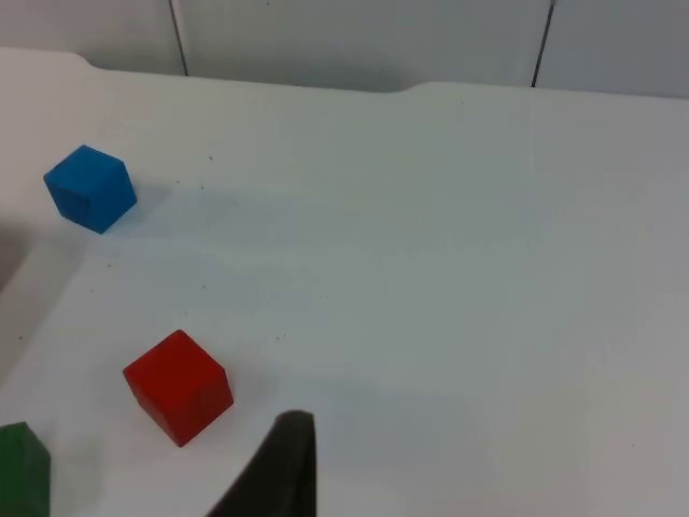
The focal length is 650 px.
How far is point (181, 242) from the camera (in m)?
0.581
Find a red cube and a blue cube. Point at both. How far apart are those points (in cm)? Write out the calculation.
Red cube: pixel (178, 382), depth ≈ 43.6 cm
Blue cube: pixel (89, 185), depth ≈ 55.8 cm
Difference across the image ≈ 18.1 cm
Depth difference = 55.8 - 43.6 = 12.2 cm
Straight-line distance = √(difference across the image² + depth difference²) = √(18.1² + 12.2²) = 21.8 cm
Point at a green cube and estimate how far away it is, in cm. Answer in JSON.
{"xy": [25, 458], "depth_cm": 40.7}
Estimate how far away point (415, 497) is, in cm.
43.3
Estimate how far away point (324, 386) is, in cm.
48.7
